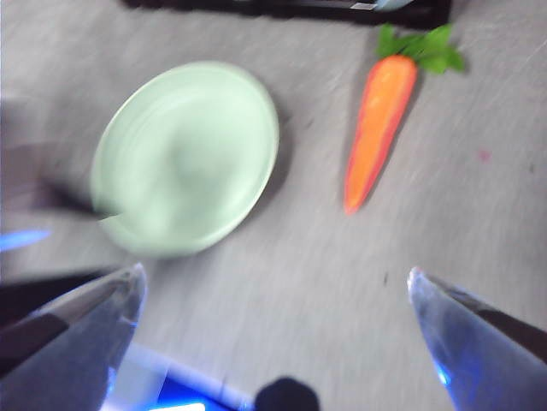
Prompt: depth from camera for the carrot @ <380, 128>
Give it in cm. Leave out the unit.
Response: 33.9

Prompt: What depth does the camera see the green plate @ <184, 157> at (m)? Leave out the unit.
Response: 0.412

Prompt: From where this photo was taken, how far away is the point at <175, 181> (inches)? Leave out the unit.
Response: 16.0

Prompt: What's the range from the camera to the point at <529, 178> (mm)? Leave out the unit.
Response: 316

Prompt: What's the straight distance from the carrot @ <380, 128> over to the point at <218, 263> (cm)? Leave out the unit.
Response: 19.3

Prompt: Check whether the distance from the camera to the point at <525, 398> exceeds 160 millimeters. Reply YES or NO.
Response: NO

